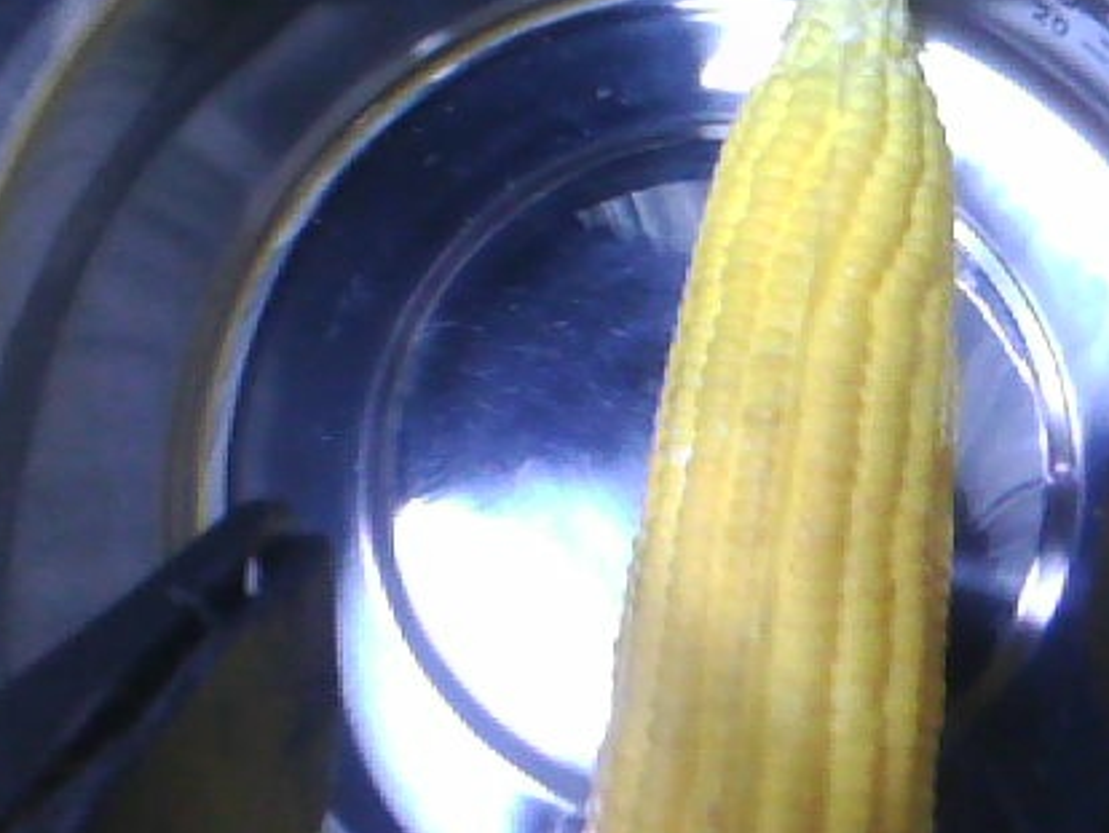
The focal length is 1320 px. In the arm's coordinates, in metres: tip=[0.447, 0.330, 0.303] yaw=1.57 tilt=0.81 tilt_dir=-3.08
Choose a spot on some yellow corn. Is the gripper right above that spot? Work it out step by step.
Yellow corn: pixel (767, 772)
Where the gripper would land: (729, 637)
Error right in the image ≈ 0.003 m
Error up in the image ≈ -0.014 m
Image right, in the arm's axes = (cos(yaw), sin(yaw)) = (cos(1.57), sin(1.57)) = (0.001, 1.000)
Image up, in the arm's axes = (-sin(yaw), cos(yaw)) = (-1.000, 0.001)
Move = error right × image right + error up × image up = 0.003 × (0.001, 1.000) + (-0.014) × (-1.000, 0.001) = (0.014, 0.003) m
New position = tip + move = (0.447, 0.330) + (0.014, 0.003) = (0.461, 0.333) m
Distance to move = √(0.014² + 0.003²) = 0.014 m
Lined up (within 0.02 m)? 0.014 < 0.02, so yes
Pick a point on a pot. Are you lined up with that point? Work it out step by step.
Pot: pixel (277, 129)
Where the gripper would land: (729, 637)
Error right in the image ≈ -0.078 m
Error up in the image ≈ 0.094 m
Image right, in the arm's axes = (cos(yaw), sin(yaw)) = (cos(1.57), sin(1.57)) = (0.001, 1.000)
Image up, in the arm's axes = (-sin(yaw), cos(yaw)) = (-1.000, 0.001)
Move = error right × image right + error up × image up = -0.078 × (0.001, 1.000) + 0.094 × (-1.000, 0.001) = (-0.094, -0.078) m
New position = tip + move = (0.447, 0.330) + (-0.094, -0.078) = (0.353, 0.252) m
Distance to move = √((-0.094)² + (-0.078)²) = 0.122 m
Lined up (within 0.02 m)? 0.122 ≥ 0.02, so no
